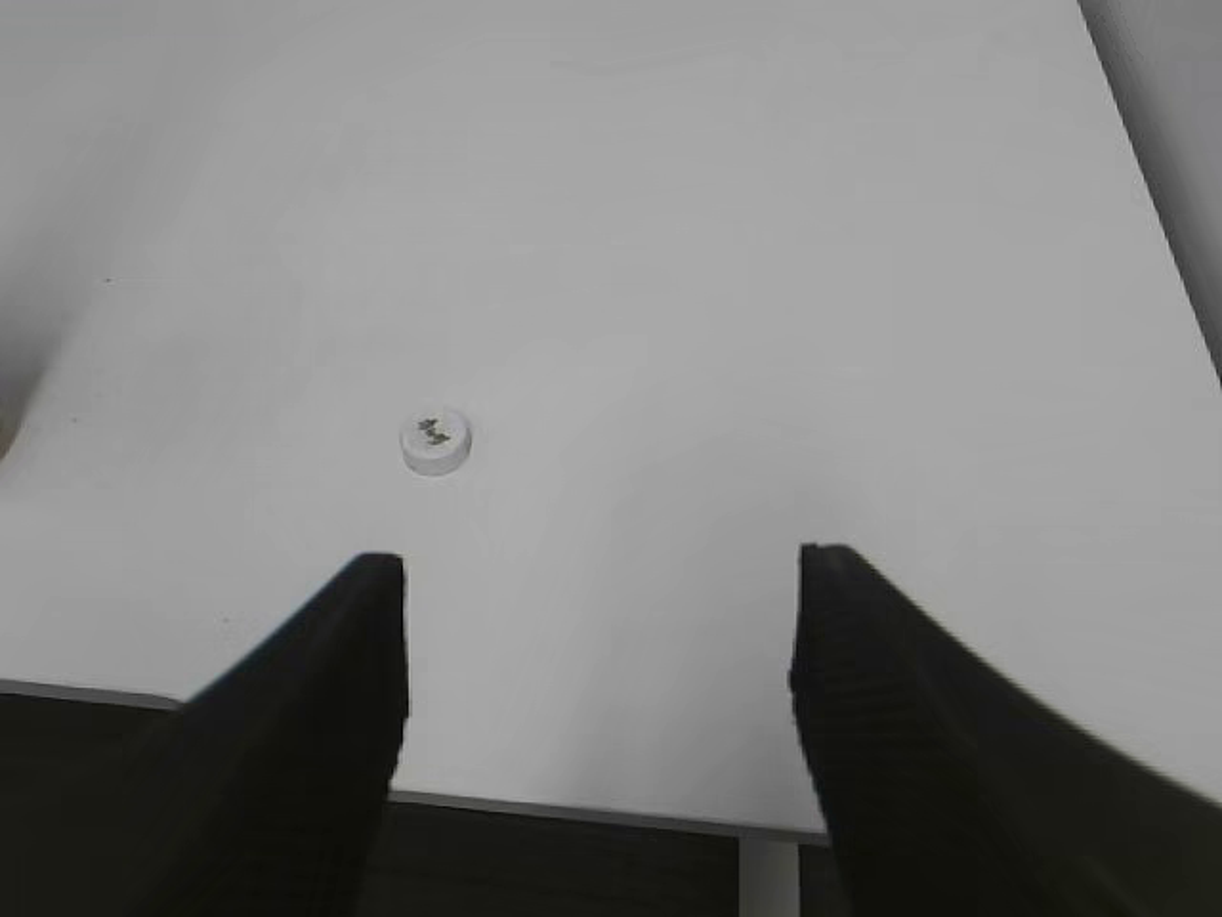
I'm wondering whether the white cap is less wide than 0.045 m.
Answer: yes
